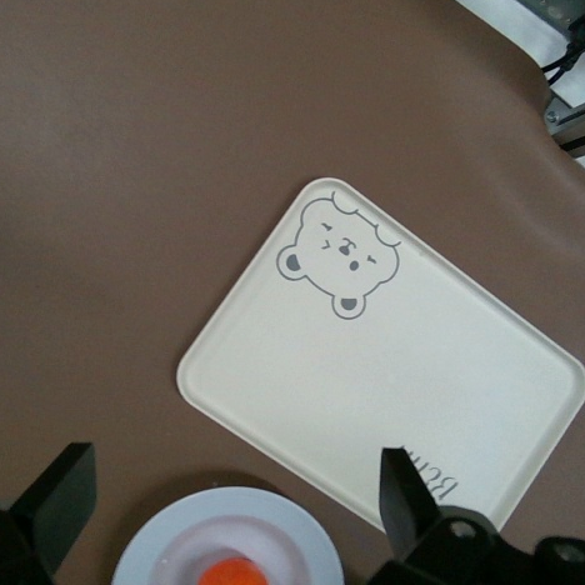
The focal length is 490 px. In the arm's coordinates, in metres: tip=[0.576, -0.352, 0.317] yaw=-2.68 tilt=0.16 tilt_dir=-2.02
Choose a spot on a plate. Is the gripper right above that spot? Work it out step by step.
Plate: at (179, 549)
Spot straight below the gripper: (219, 357)
Gap right in the image ≈ -0.042 m
Gap up in the image ≈ -0.181 m
Image right, in the arm's axes = (cos(yaw), sin(yaw)) = (cos(-2.68), sin(-2.68)) = (-0.895, -0.445)
Image up, in the arm's axes = (-sin(yaw), cos(yaw)) = (0.445, -0.895)
Move = gap right × image right + gap up × image up = -0.042 × (-0.895, -0.445) + (-0.181) × (0.445, -0.895) = (-0.043, 0.181) m
New position = tip + move = (0.576, -0.352) + (-0.043, 0.181) = (0.533, -0.171) m
Distance to move = √((-0.043)² + 0.181²) = 0.186 m
Lined up (within 0.02 m)? 0.186 ≥ 0.02, so no
